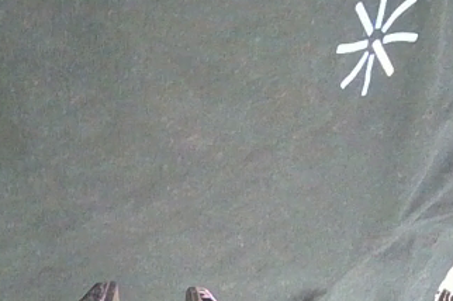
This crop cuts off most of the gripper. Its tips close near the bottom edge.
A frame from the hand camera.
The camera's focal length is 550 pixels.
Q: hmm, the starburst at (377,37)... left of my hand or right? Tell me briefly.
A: Should be right.
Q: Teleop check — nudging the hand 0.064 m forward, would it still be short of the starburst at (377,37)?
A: Yep.
